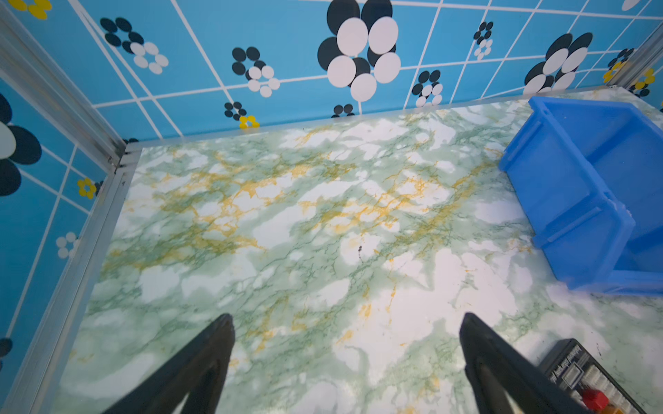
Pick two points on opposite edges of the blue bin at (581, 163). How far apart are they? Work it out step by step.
Actual size ~ 26.1 cm
Opposite edges: (580, 100), (580, 289)
Apparent size = 289 - 100 = 189 px
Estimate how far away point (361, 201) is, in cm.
35.8
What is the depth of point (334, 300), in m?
0.28
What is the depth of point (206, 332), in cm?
8.0
